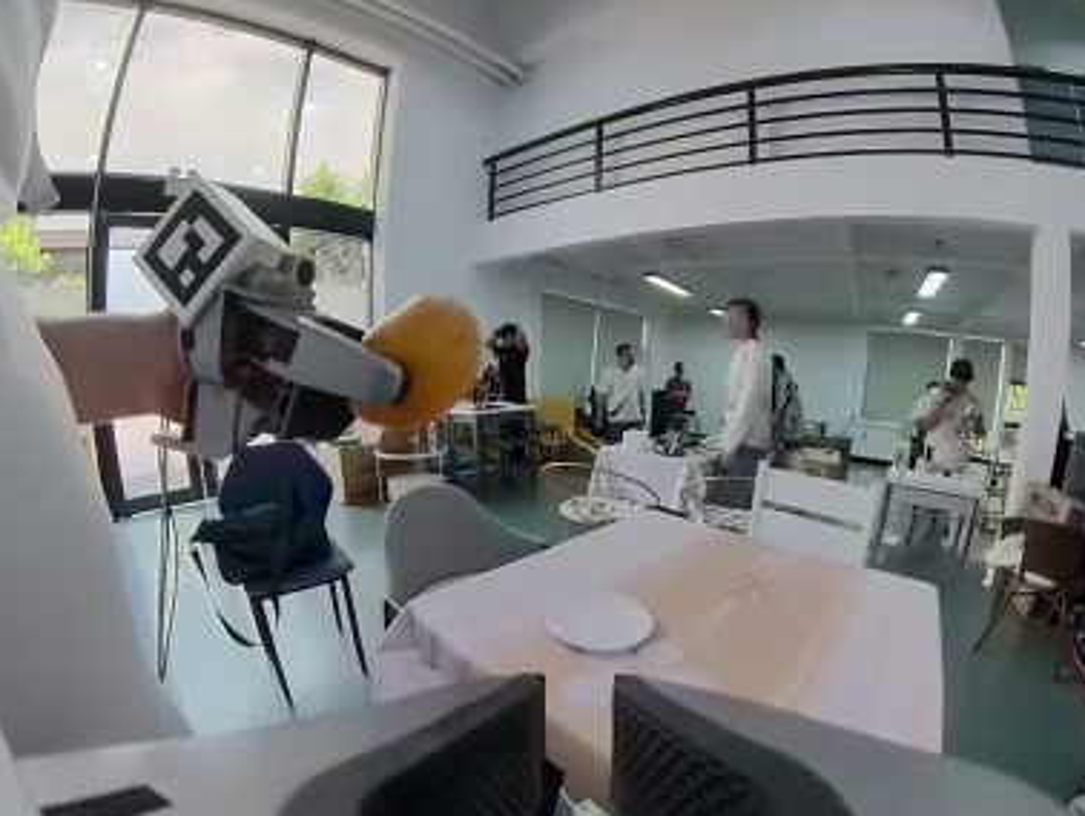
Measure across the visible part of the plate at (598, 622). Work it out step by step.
True size ≈ 15.9 cm
Edges: (546, 622), (655, 622)
Size in the image = 655 - 546 = 109 px
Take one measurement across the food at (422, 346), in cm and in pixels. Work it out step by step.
True size ≈ 7.8 cm
Edges: (416, 429), (427, 297)
Size in the image = √((427 - 416)² + (429 - 297)²) = 132 px
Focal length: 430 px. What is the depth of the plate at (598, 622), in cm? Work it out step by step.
Depth = focal length × true size / size in the image = 430 × 15.9 / 109 = 62.7 cm
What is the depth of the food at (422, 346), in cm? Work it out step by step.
Depth = focal length × true size / size in the image = 430 × 7.8 / 132 = 25.4 cm
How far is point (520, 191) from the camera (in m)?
4.52
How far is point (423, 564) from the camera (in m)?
1.09
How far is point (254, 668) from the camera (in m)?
1.43
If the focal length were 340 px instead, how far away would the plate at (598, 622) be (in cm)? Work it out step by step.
Depth = focal length × true size / size in the image = 340 × 15.9 / 109 = 49.6 cm
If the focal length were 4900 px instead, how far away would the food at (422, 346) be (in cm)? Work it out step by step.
Depth = focal length × true size / size in the image = 4900 × 7.8 / 132 = 289.5 cm
